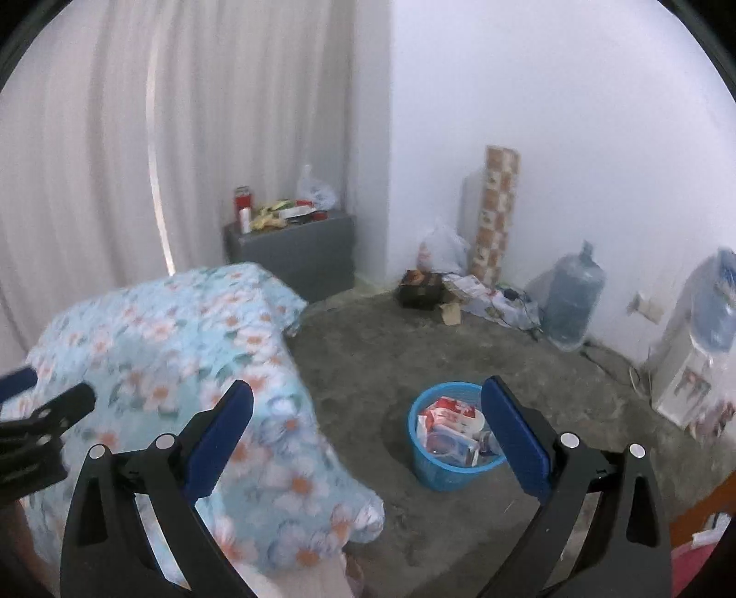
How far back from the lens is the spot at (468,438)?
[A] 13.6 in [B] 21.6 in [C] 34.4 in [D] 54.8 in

B

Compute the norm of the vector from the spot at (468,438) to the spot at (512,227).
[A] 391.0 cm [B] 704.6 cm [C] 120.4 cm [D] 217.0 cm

C

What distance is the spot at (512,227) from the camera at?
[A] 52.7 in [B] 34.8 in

A

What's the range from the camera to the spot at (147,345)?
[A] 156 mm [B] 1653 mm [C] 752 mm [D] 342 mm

D

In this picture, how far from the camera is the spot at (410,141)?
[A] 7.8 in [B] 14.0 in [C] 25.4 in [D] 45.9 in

D

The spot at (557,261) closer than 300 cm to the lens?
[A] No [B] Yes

B

